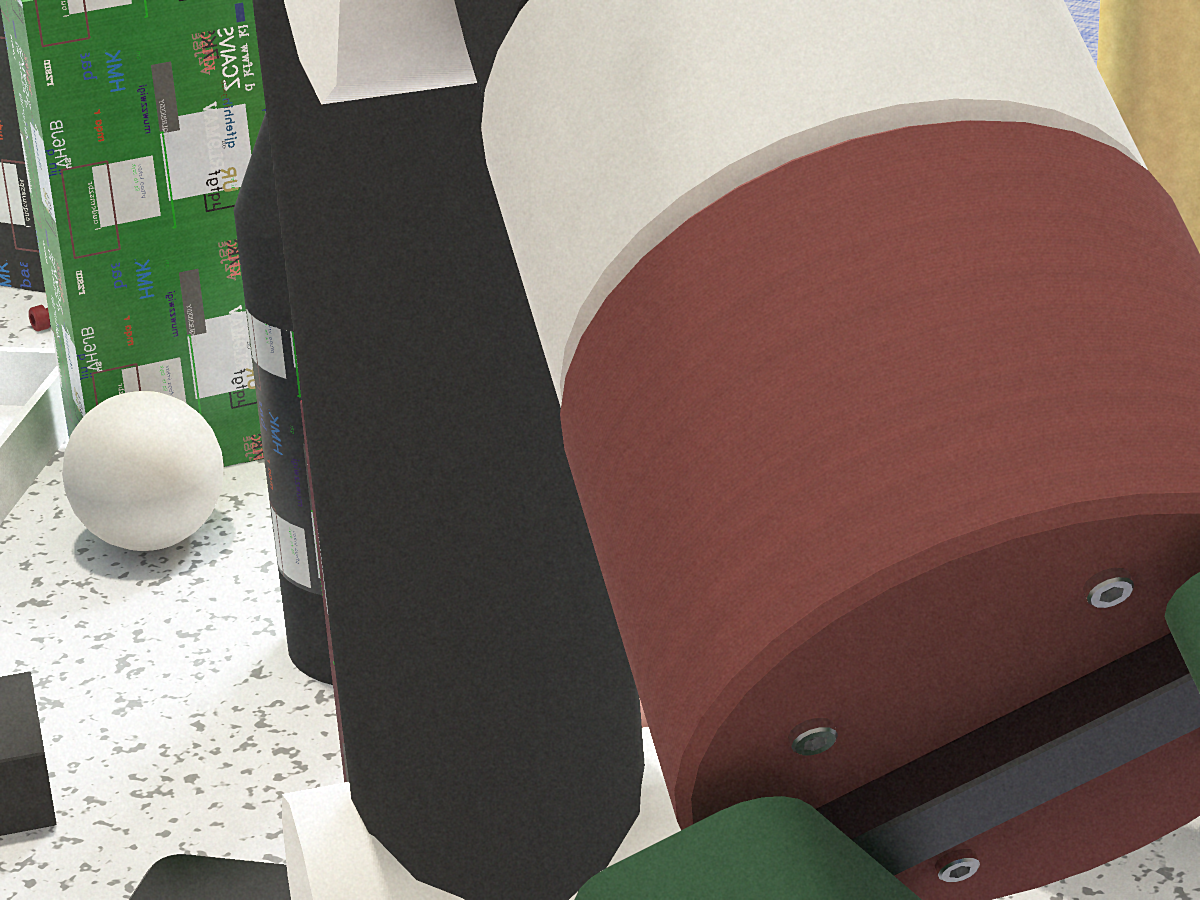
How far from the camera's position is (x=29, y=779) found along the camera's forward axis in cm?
102.2

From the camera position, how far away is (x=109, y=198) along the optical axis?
47.47 inches

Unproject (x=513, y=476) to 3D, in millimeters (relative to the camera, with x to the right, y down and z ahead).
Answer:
(-19, 6, 638)

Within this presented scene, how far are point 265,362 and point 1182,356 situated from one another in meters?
0.78

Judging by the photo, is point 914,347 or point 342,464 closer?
point 914,347

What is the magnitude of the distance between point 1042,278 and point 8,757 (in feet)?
2.54

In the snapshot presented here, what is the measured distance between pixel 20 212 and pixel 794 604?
121.1 centimetres

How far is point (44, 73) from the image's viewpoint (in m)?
1.17

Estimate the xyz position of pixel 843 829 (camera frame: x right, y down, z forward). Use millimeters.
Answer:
(26, 40, 306)

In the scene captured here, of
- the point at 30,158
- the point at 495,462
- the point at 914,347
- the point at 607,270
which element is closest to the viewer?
the point at 914,347

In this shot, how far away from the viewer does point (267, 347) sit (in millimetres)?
1052

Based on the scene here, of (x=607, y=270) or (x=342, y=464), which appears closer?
(x=607, y=270)

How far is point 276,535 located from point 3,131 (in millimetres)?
417

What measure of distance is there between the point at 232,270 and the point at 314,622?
207 mm

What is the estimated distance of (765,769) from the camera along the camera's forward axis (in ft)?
0.99

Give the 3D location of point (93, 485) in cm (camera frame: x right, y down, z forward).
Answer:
(-20.7, 1.4, 117.7)

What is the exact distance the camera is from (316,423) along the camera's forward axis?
0.65 meters

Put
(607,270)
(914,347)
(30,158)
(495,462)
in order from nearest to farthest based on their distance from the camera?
(914,347)
(607,270)
(495,462)
(30,158)

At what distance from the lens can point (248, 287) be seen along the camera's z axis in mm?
1050

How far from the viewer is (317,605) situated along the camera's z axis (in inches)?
43.08

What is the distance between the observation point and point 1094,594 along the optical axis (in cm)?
28.7

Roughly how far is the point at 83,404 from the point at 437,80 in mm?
859

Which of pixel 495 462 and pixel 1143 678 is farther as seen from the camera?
pixel 495 462
